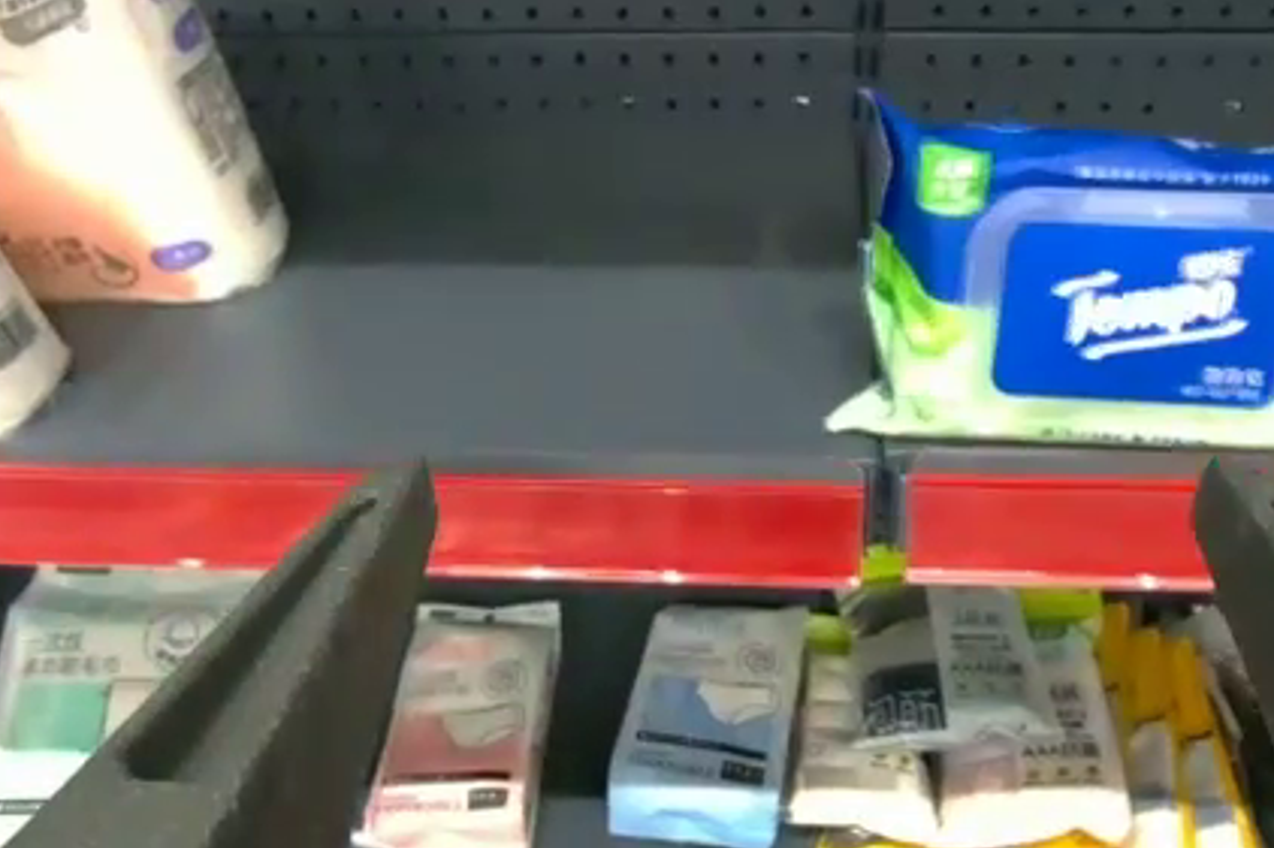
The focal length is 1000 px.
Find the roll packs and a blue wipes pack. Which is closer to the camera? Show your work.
Roll packs: pixel (31, 167), depth: about 40.9 cm
Blue wipes pack: pixel (1145, 273), depth: about 31.8 cm
Compare the depths: 31.8 < 40.9
Answer: blue wipes pack
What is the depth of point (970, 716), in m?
0.663
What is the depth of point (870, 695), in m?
0.699
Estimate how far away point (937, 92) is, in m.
0.558
